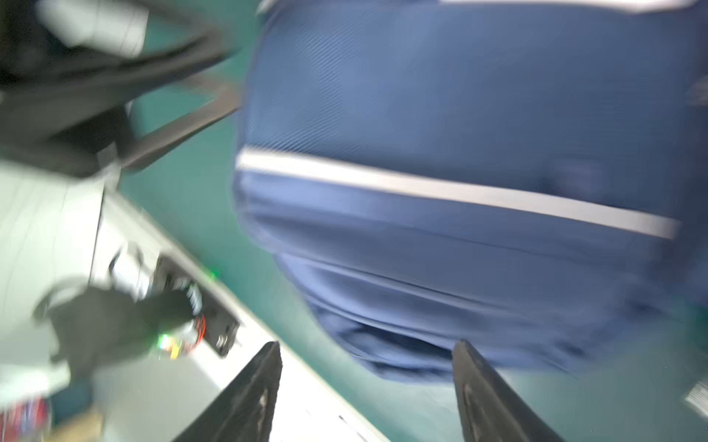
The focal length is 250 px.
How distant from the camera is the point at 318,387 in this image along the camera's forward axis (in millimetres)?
319

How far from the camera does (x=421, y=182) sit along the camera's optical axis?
0.471 ft

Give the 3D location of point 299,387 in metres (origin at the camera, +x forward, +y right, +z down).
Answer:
(0.331, -0.084, 0.216)

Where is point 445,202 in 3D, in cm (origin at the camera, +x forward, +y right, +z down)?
(14.3, 4.8, -0.7)

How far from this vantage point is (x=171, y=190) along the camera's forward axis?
43.1 cm

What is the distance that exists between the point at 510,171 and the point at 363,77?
98mm

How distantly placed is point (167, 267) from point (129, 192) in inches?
7.54

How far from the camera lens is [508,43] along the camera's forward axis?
14.0cm

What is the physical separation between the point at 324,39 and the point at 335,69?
0.061 ft

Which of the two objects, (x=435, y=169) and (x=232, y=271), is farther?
(x=232, y=271)

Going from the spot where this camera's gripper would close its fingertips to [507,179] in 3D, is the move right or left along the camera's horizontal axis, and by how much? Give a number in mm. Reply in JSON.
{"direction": "right", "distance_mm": 82}

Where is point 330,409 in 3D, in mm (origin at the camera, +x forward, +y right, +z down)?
(313, -41, 230)

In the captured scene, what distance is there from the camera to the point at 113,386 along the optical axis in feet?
1.802

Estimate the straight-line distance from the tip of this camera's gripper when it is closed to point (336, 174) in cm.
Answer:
9.1

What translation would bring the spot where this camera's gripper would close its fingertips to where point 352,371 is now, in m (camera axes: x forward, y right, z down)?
(0.203, -0.011, 0.125)

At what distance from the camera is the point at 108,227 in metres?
0.518

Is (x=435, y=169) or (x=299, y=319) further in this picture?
(x=299, y=319)

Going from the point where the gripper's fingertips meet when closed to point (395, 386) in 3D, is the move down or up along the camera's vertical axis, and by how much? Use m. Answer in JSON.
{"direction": "down", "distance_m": 0.128}

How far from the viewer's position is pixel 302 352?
12.93 inches

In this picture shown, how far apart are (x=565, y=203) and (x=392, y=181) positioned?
94mm

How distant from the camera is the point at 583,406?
0.676ft

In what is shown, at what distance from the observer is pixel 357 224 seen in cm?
15.2

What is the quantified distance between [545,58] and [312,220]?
159 millimetres

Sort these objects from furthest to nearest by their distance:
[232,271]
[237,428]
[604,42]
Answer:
1. [232,271]
2. [604,42]
3. [237,428]

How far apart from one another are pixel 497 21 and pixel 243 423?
207mm

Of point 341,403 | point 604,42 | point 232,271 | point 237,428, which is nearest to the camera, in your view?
point 237,428

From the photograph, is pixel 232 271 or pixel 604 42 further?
pixel 232 271
